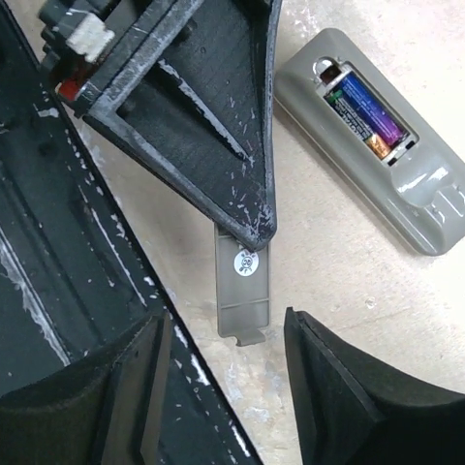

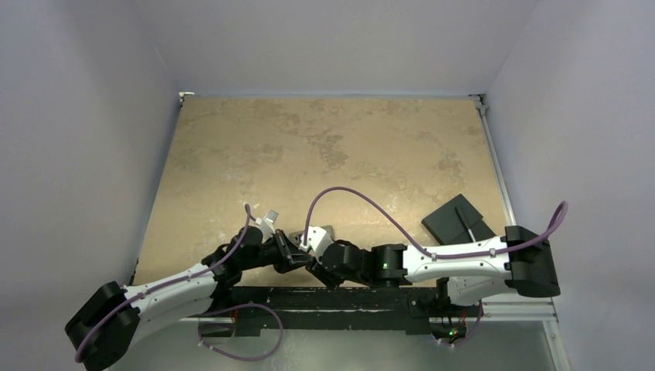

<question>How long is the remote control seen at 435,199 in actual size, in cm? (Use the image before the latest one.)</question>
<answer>13</answer>
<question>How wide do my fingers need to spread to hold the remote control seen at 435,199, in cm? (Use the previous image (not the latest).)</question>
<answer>5</answer>
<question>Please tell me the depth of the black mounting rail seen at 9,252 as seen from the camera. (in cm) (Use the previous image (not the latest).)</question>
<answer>23</answer>
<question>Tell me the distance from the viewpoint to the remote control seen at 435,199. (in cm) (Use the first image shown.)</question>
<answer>22</answer>
